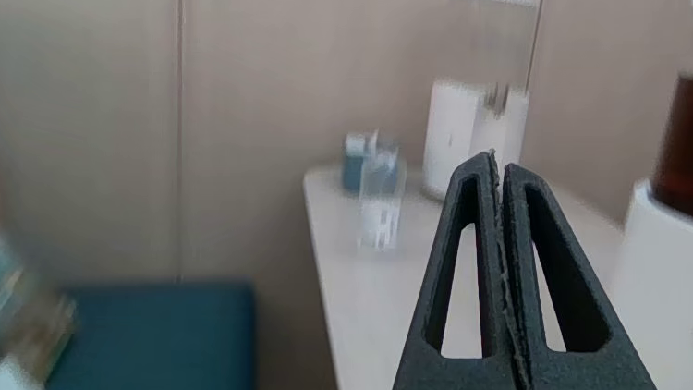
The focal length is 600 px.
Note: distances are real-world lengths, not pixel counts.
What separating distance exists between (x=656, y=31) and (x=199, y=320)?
4.651 feet

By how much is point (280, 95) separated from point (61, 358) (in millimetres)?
709

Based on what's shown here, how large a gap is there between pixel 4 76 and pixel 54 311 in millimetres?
502

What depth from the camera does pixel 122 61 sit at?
4.516 ft

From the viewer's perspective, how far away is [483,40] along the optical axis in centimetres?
150.8

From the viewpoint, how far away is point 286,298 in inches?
65.81

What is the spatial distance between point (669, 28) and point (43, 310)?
5.467 ft

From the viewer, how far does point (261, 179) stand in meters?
1.537

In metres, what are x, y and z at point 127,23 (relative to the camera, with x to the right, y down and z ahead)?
(-0.452, -0.361, 1.351)

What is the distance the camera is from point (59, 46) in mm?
1343

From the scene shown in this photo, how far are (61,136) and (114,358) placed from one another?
505mm

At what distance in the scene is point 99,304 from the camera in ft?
4.694

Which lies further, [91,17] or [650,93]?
[650,93]

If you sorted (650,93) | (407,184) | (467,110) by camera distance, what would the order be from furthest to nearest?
(650,93) > (407,184) > (467,110)

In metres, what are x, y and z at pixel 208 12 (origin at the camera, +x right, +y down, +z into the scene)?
(-0.291, -0.398, 1.372)

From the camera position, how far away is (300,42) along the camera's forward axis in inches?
56.41

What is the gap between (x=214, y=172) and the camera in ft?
4.957

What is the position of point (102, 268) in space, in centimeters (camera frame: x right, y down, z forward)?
(-57.5, 17.6, 154.7)

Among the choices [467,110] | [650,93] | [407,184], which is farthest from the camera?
[650,93]

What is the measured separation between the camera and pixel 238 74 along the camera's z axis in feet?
4.704

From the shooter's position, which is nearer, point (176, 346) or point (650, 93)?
point (176, 346)

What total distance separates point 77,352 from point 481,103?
93.3 centimetres
